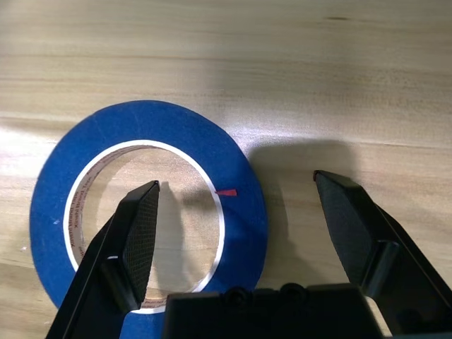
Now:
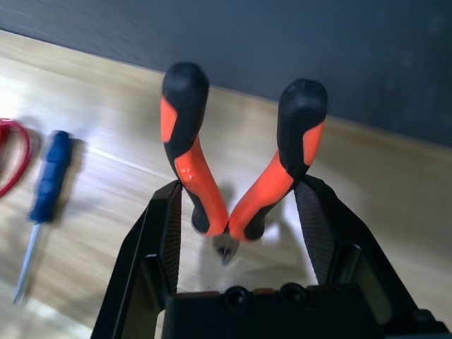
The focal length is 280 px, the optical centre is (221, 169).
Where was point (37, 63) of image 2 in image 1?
out of view
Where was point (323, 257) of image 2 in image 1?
on the gripper
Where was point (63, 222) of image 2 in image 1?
out of view
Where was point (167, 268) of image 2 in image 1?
on the gripper
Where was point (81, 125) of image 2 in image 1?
out of view
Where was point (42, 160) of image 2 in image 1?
out of view
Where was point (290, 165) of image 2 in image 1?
on the gripper
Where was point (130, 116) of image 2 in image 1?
out of view
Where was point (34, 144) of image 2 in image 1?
out of view
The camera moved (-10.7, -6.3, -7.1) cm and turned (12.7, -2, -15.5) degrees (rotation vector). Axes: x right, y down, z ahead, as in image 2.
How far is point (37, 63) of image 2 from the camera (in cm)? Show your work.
Match in image 1: out of view, so can't triangulate
Estimated depth ~ 29.8 cm
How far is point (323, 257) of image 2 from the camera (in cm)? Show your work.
Match in image 1: it moves with the camera, so can't triangulate
Estimated depth ~ 9.5 cm
